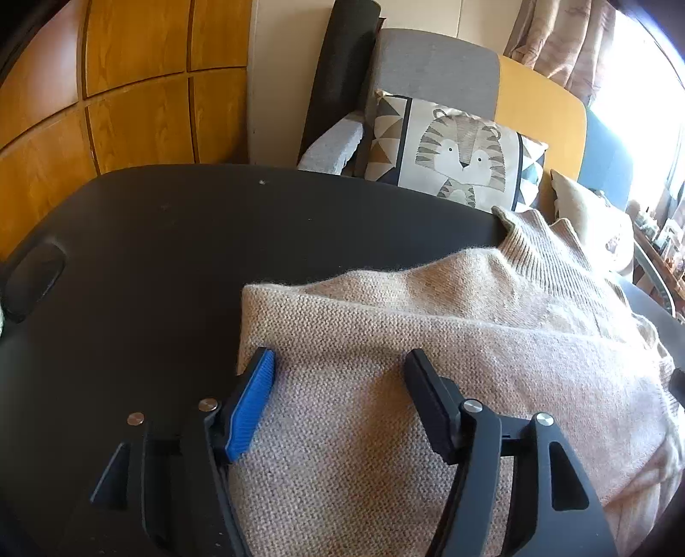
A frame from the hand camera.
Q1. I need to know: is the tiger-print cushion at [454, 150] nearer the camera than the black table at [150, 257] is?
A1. Nope.

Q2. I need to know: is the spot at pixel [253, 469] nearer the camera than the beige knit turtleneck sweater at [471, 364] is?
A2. Yep.

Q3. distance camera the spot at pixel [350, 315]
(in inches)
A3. Depth: 4.7 inches.

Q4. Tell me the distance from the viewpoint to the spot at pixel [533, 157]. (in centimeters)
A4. Close to 50.4 centimeters.

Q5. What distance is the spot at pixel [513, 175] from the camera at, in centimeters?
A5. About 52.4 centimeters from the camera.

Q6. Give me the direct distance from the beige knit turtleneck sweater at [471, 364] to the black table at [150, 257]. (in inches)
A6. Somewhere around 8.8 inches.

